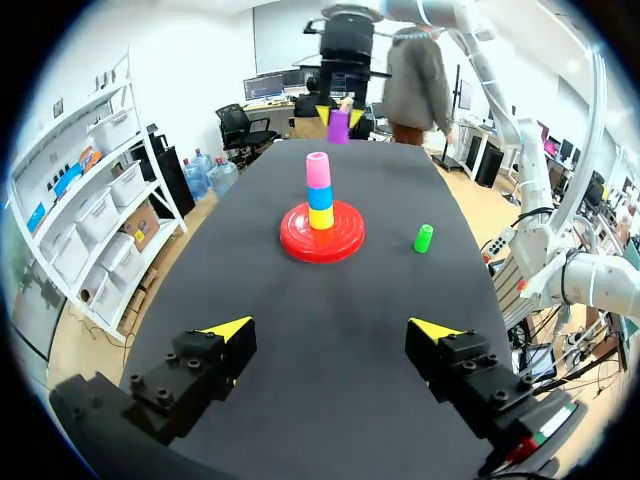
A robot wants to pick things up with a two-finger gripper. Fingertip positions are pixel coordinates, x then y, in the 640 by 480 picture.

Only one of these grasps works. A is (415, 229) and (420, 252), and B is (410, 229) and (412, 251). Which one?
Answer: A

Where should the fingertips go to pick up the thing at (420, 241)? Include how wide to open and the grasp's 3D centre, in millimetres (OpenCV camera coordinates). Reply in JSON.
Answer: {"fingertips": [[411, 236], [433, 245]], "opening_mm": 47, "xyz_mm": [181, -6, 383]}

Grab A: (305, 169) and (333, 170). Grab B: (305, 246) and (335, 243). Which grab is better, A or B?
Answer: A

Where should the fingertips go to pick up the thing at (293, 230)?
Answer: [[301, 173], [335, 171]]

